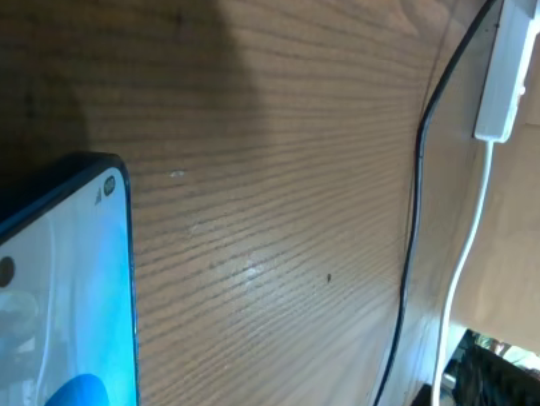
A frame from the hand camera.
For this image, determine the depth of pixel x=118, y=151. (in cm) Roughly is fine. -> approx. 9 cm
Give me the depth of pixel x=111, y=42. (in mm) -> approx. 86 mm
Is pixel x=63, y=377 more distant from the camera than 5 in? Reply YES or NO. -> NO
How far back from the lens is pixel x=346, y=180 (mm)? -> approx. 196 mm
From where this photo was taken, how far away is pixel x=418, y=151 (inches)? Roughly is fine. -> approx. 11 in
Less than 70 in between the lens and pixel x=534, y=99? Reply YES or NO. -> YES
